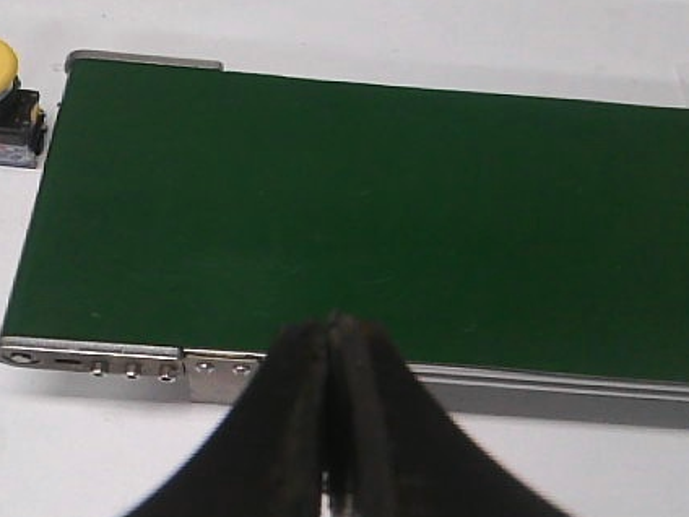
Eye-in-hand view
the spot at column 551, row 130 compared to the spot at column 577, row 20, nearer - the spot at column 551, row 130
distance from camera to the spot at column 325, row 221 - 38 cm
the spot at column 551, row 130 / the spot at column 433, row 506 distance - 37 cm
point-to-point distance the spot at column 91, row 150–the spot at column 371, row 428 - 33 cm
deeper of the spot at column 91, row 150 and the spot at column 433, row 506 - the spot at column 91, row 150
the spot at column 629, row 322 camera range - 38 cm
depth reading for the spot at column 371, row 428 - 9 cm
